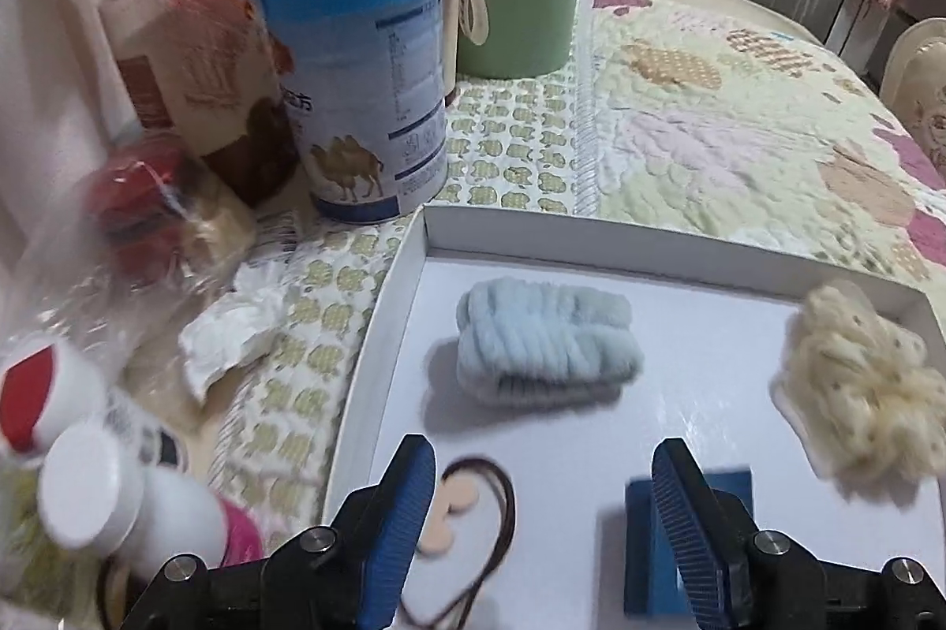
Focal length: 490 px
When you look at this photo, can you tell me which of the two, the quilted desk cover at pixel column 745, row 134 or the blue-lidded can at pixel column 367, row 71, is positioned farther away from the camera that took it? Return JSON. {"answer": "quilted desk cover"}
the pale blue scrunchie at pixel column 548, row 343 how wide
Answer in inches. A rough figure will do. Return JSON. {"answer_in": 2}
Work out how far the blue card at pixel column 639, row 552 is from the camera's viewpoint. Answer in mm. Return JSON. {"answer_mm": 183}
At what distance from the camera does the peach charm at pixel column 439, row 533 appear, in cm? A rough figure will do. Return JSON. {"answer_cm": 19}
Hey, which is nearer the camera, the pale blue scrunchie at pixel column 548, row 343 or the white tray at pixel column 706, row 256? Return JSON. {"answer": "pale blue scrunchie"}
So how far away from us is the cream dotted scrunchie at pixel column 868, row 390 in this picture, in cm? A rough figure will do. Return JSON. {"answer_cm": 22}
